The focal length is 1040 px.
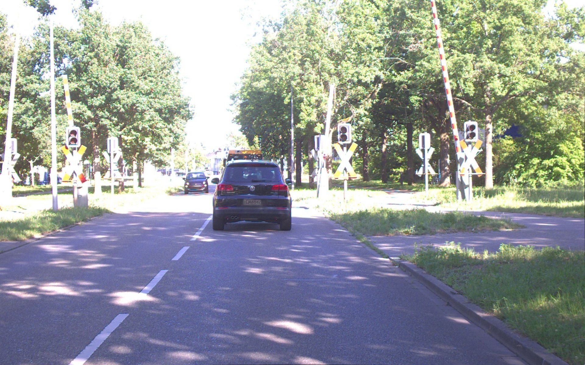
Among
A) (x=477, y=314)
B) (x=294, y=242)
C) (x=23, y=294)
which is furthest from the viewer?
(x=294, y=242)

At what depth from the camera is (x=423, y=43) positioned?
2273 inches

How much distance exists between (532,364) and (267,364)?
209 centimetres

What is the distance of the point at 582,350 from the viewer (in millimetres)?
7856

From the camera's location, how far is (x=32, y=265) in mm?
16908

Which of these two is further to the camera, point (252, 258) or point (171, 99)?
point (171, 99)

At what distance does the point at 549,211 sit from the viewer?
28765 millimetres

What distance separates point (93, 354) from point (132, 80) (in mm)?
48472

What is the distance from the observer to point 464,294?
11.8m

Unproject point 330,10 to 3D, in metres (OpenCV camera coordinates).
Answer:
(2.24, -9.36, 58.38)

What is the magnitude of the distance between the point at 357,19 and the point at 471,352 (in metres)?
44.4

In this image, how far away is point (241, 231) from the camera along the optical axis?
23.7 m

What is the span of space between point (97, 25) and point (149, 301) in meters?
42.2

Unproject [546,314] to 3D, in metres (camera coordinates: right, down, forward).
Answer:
(2.33, 1.22, 9.48)

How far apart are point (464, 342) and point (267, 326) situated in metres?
1.93

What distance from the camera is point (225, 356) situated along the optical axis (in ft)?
27.7

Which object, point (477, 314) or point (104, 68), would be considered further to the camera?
point (104, 68)

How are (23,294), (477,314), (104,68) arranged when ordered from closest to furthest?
1. (477,314)
2. (23,294)
3. (104,68)

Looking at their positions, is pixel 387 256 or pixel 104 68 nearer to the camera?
pixel 387 256

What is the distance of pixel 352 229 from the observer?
24888 mm

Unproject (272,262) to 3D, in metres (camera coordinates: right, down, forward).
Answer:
(-0.28, 1.32, 16.57)

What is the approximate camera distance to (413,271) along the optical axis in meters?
15.1

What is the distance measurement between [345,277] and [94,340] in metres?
5.91
